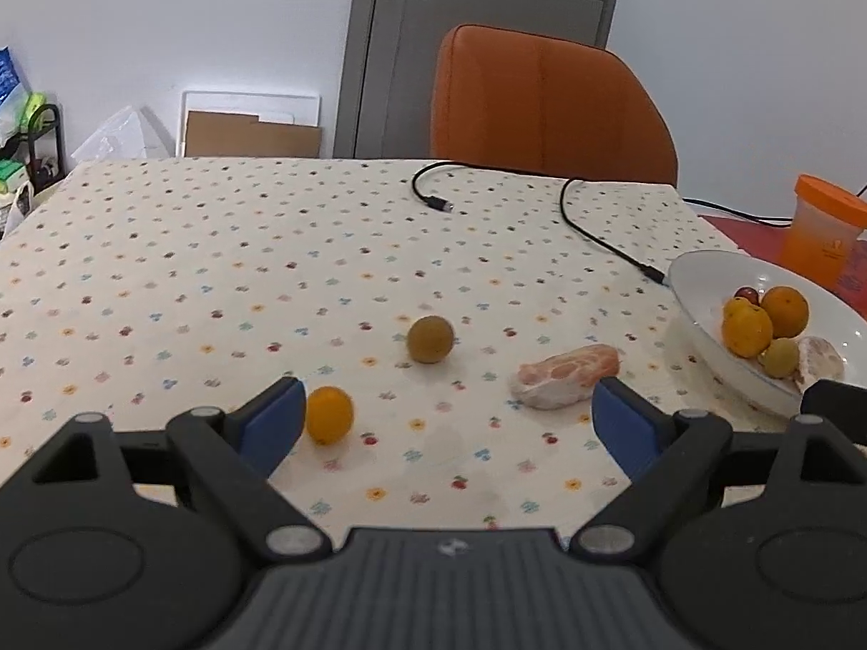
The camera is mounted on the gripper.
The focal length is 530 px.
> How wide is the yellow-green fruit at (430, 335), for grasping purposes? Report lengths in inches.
1.0 in
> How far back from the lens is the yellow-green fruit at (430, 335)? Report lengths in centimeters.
28.5 cm
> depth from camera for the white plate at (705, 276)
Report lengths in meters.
0.392 m
